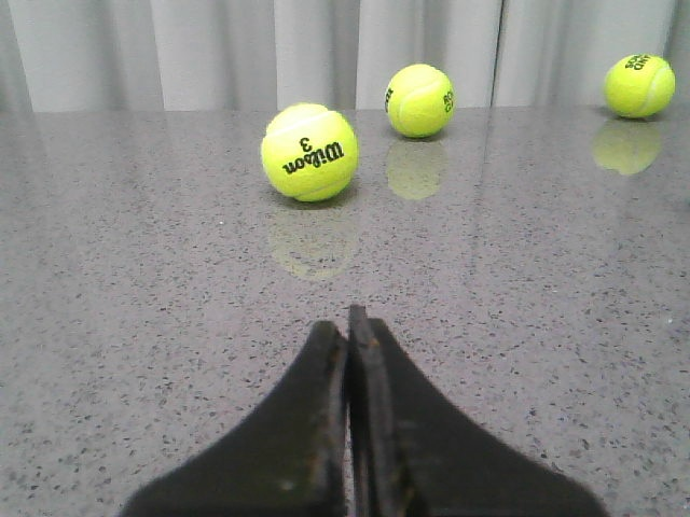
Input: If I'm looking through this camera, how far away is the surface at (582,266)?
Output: It's about 296 millimetres away.
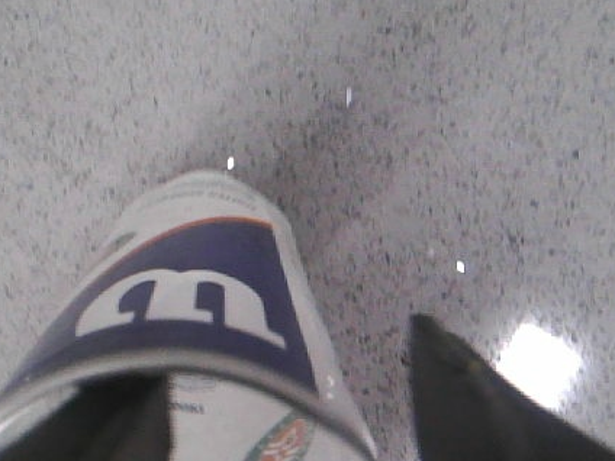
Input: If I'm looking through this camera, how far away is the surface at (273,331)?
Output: It's about 121 millimetres away.
